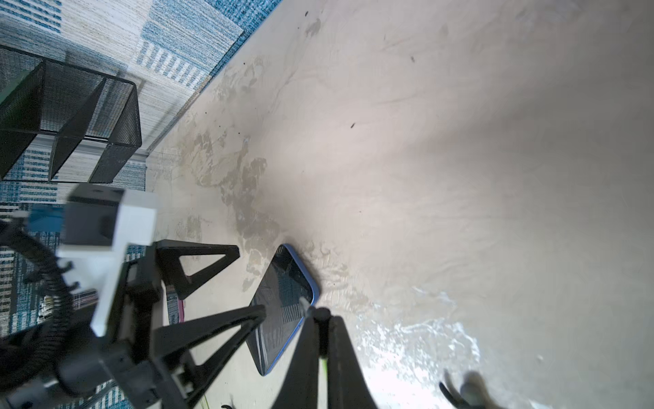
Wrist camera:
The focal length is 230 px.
> Distance between the phone at column 283, row 307 and pixel column 287, row 70 please
26.1 centimeters
> What's the distance from my viewpoint to pixel column 334, row 231?
22.3 centimeters
> Find the distance between pixel column 289, row 266 and pixel column 217, row 156.
24.8 centimeters
> depth of pixel column 289, row 266
25.3 centimeters
